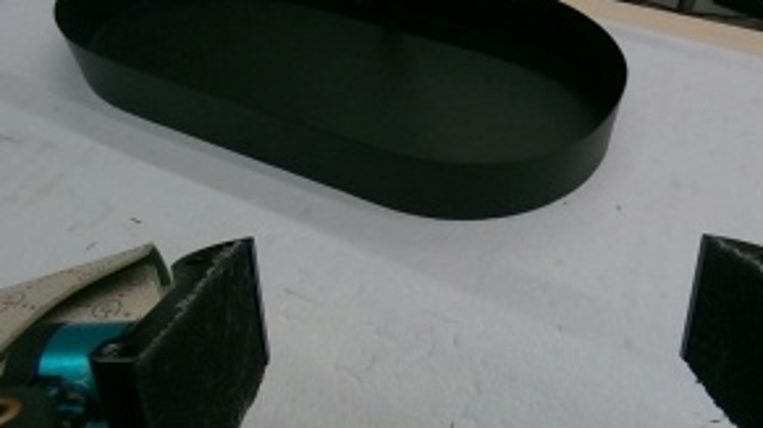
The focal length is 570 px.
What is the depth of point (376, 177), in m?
0.232
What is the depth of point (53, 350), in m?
0.077
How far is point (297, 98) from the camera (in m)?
0.291
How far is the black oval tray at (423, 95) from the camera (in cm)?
27.4
